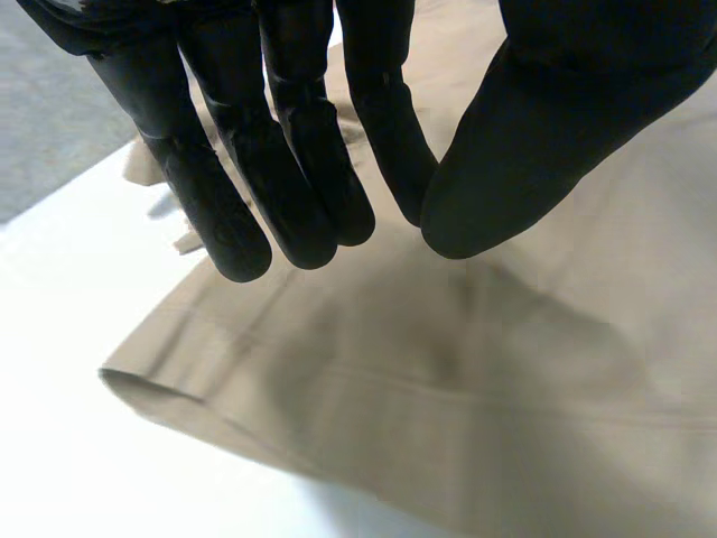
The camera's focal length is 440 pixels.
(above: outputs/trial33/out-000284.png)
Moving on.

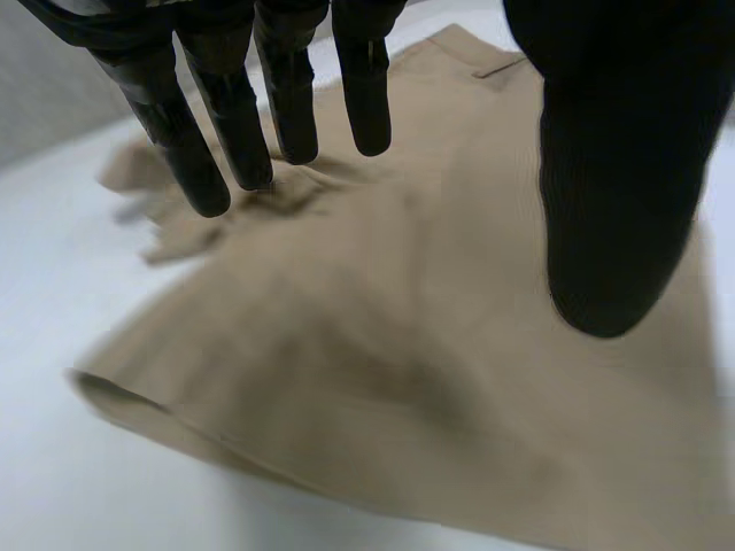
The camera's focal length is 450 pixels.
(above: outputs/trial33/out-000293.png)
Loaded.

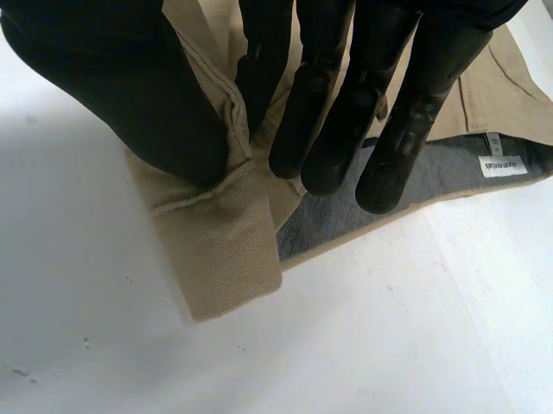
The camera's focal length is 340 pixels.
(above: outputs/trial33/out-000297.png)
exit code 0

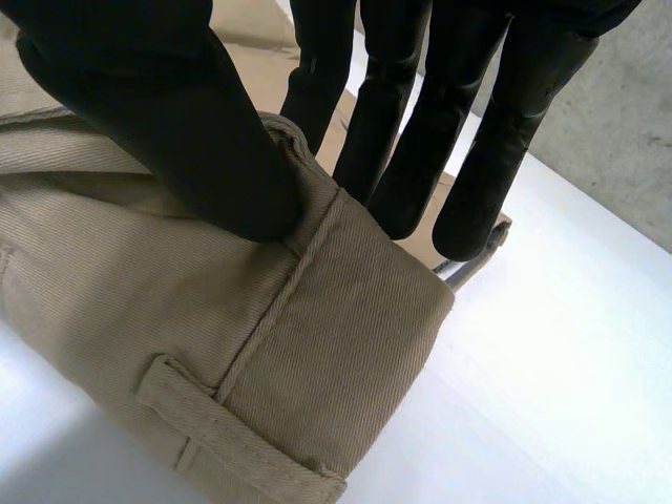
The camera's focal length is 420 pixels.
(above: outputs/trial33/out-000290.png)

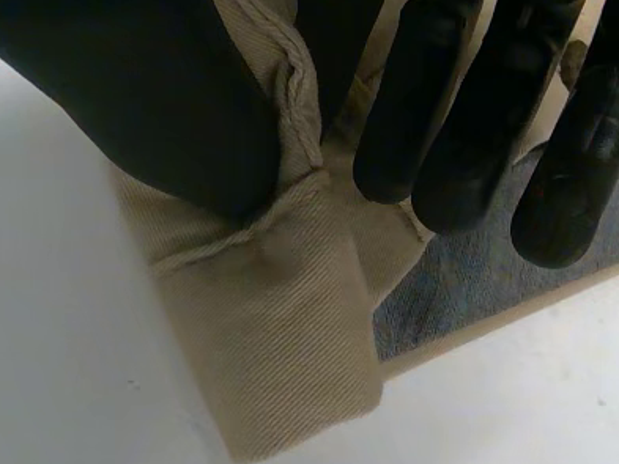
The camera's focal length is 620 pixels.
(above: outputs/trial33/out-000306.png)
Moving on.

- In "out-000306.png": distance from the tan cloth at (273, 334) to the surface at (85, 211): 1.9 inches
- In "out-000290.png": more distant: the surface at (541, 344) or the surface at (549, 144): the surface at (549, 144)
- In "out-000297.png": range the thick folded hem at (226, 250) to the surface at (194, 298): 0.9 inches
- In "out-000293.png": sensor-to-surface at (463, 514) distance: 6.0 inches
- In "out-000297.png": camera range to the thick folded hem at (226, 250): 4.7 inches
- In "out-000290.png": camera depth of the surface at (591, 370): 11.3 inches
